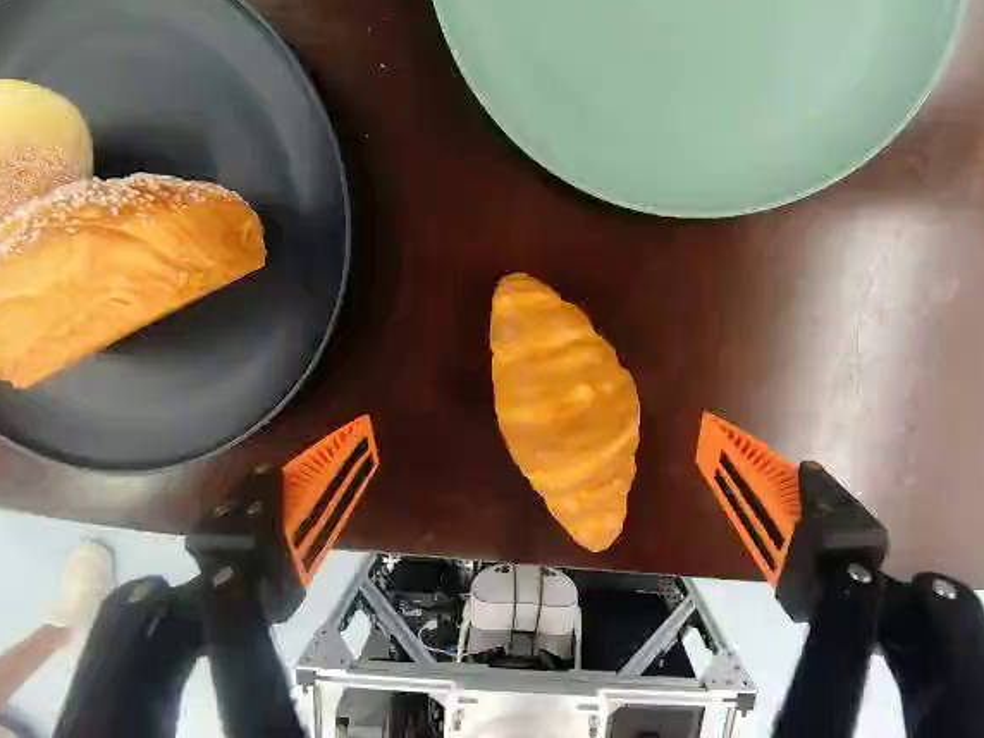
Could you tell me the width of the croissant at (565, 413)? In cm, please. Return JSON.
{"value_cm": 6.6}
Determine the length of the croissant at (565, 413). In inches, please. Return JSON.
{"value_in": 4.9}
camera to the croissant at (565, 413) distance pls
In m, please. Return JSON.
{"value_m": 0.180}
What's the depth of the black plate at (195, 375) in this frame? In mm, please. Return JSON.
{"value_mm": 218}
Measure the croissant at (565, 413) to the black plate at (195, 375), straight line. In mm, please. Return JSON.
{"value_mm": 200}
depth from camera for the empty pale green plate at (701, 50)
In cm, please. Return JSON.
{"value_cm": 20.0}
